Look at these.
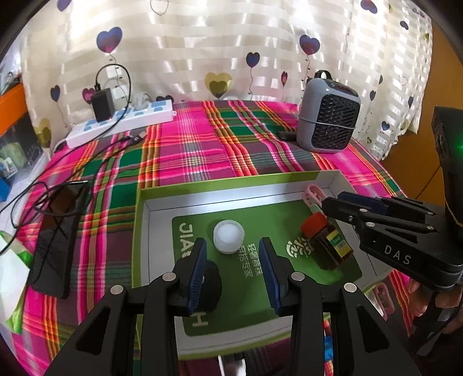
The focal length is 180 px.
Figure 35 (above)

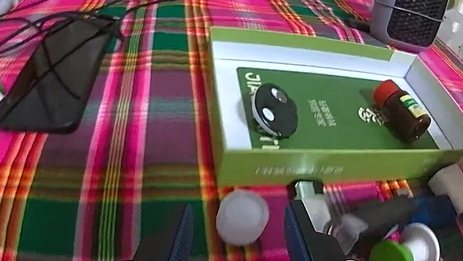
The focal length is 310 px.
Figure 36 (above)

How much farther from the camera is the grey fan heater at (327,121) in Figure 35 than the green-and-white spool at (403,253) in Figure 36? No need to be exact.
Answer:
4 in.
